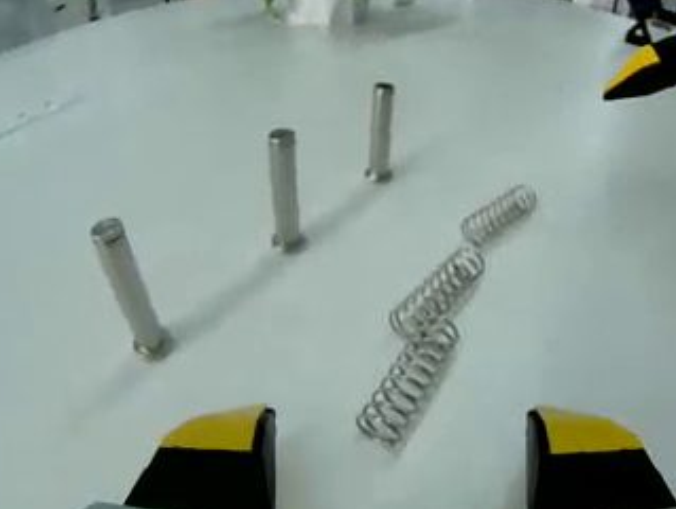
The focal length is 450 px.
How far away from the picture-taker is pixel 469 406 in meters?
0.152

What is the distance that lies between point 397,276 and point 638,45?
3.183 feet

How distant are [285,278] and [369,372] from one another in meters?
0.064

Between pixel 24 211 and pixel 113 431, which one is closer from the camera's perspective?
pixel 113 431

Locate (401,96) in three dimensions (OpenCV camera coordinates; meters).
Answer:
(0.057, -0.146, 0.394)

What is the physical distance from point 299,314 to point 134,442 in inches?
3.43

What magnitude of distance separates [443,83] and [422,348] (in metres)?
0.337

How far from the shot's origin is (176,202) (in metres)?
0.257

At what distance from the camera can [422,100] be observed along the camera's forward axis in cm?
38.4

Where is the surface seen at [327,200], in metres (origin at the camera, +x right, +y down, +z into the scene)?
(-0.006, -0.031, 0.257)

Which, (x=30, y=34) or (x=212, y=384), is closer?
(x=212, y=384)

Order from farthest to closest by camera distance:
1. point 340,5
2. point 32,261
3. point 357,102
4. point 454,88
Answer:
point 340,5 > point 454,88 > point 357,102 > point 32,261

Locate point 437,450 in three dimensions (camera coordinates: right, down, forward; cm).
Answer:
(3.2, 6.7, 14.0)

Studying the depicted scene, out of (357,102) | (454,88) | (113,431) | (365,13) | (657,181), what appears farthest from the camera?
(365,13)

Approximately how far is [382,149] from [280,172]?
0.087 m

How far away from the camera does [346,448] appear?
5.58 inches

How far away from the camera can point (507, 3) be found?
3.404 ft

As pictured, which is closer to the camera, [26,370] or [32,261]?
[26,370]

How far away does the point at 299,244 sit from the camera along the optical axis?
225mm

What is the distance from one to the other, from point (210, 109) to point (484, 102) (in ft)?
0.823

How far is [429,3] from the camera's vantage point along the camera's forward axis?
911mm

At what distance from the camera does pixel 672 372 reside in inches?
5.95

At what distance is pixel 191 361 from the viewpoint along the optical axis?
170 millimetres
